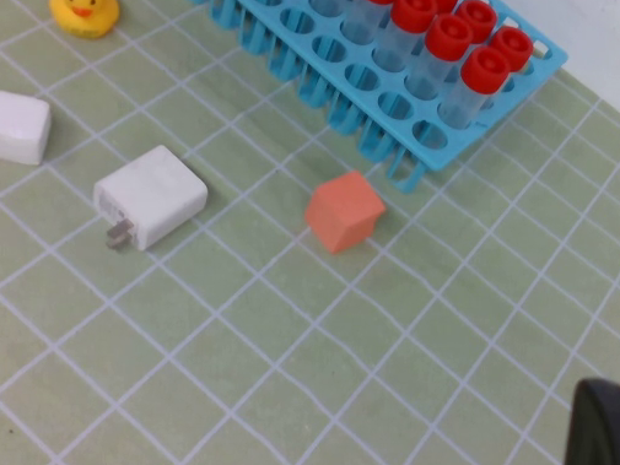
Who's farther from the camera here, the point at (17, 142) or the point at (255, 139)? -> point at (255, 139)
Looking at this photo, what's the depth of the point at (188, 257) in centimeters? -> 44.9
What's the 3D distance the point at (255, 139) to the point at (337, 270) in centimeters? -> 11.0
